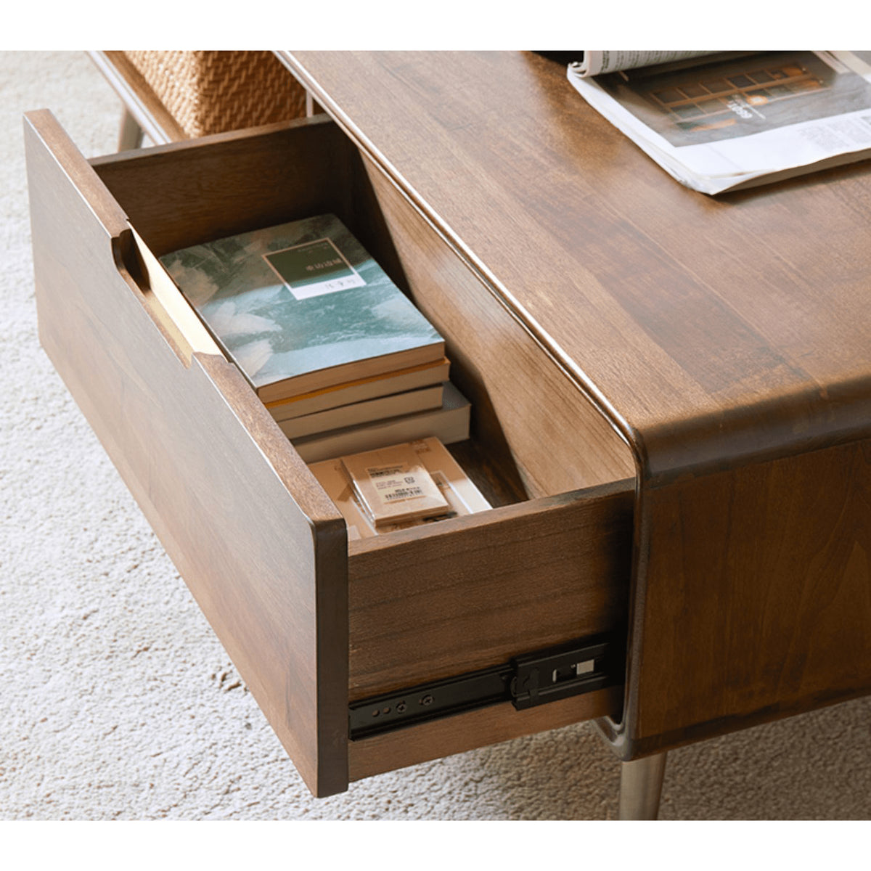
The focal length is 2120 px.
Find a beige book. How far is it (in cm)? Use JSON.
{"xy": [360, 390], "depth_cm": 159.2}
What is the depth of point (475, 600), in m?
1.299
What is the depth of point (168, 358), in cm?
140.4
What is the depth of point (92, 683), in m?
1.644
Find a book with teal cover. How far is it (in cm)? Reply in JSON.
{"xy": [301, 305], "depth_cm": 164.9}
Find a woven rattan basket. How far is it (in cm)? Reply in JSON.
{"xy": [221, 88], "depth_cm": 185.7}
